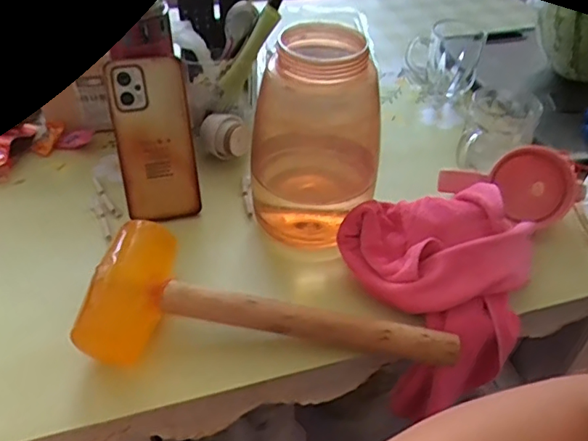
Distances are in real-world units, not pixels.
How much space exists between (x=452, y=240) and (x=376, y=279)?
78 mm

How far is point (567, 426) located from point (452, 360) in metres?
0.182

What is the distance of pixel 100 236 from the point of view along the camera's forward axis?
22.40 inches

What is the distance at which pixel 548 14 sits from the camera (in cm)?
74.8

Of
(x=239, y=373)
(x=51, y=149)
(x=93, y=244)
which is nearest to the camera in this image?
(x=239, y=373)

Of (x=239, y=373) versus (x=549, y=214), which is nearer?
(x=239, y=373)

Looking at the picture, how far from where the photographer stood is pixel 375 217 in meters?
0.521

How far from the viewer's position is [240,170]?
646mm

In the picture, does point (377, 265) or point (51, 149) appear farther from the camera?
point (51, 149)

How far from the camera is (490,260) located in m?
0.477

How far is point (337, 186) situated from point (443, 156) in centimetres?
22.9

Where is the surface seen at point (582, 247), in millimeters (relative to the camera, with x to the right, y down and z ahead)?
(306, 29, 582)

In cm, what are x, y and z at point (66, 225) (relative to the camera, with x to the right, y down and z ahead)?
(-24.1, 0.6, 58.3)

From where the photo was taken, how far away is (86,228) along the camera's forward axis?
579 mm

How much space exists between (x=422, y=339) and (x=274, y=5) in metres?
0.416

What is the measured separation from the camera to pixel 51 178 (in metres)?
0.633

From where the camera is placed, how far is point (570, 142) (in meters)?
0.739

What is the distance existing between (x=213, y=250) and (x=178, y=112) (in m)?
0.150

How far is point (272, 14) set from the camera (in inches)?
24.69

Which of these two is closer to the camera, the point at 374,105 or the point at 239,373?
the point at 239,373

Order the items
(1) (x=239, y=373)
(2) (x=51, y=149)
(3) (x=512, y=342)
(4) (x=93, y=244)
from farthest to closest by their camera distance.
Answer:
(2) (x=51, y=149) > (4) (x=93, y=244) > (3) (x=512, y=342) > (1) (x=239, y=373)

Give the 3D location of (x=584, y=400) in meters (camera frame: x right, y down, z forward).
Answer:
(0.150, 0.093, 0.285)

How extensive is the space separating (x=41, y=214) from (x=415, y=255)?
0.398m
